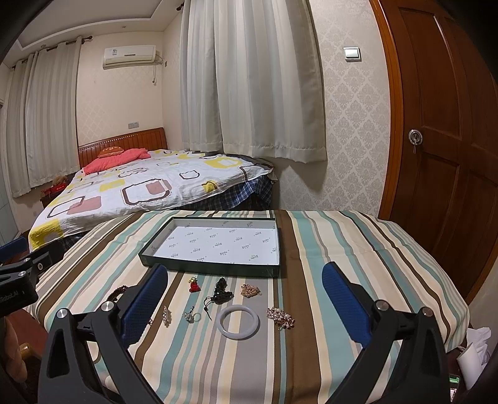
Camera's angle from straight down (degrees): 68
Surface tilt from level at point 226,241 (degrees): 1
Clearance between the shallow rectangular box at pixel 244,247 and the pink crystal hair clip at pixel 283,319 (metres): 0.081
